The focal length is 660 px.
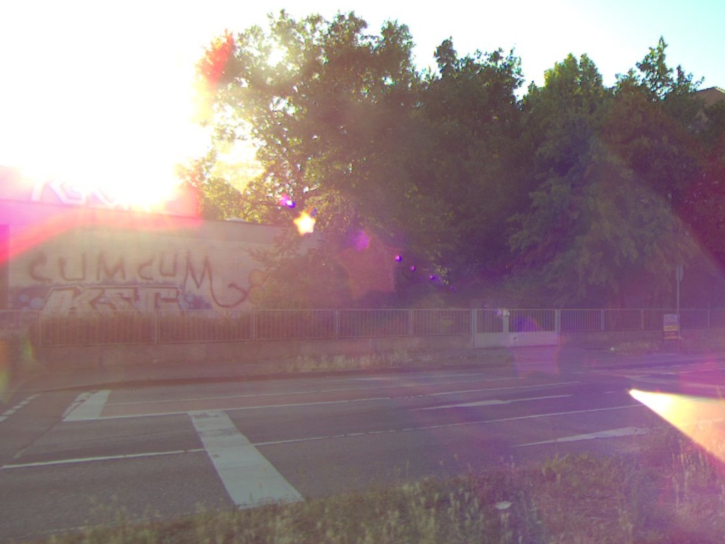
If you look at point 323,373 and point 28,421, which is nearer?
point 28,421

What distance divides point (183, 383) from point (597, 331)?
653 inches

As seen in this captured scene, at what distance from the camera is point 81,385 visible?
48.0ft

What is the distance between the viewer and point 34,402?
11.6m

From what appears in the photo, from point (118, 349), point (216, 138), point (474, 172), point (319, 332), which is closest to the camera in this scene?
point (118, 349)

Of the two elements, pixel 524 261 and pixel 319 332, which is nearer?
pixel 319 332

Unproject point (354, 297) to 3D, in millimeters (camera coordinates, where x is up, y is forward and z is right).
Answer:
(-729, 20305, -192)

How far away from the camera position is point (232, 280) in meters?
30.8

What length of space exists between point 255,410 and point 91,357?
27.8 feet

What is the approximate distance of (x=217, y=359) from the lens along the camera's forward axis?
1734 cm

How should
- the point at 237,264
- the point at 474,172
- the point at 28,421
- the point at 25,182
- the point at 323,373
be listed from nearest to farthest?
the point at 28,421 → the point at 323,373 → the point at 25,182 → the point at 237,264 → the point at 474,172

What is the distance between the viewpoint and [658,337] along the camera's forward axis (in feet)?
72.1

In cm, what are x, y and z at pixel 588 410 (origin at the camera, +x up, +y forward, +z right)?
(-182, 863, 309)

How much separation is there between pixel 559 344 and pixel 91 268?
59.5 ft

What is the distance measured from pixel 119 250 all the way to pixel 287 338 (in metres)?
12.0

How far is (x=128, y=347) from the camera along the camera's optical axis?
1731 centimetres

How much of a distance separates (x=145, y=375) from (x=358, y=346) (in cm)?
672

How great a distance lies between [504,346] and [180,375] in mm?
10050

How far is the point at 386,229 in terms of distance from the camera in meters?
21.3

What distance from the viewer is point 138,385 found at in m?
14.2

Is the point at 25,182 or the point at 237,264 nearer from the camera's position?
the point at 25,182

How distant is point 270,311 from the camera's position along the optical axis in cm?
1973

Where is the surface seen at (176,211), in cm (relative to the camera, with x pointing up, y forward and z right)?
(242, 2952, -771)
